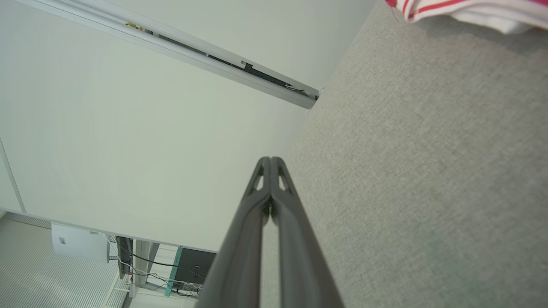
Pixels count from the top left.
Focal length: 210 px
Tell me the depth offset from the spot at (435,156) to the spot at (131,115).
56.9 centimetres

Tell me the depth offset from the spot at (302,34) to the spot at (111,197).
32.8 centimetres

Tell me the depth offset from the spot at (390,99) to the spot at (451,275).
-8.1 centimetres

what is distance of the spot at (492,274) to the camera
9.7 centimetres

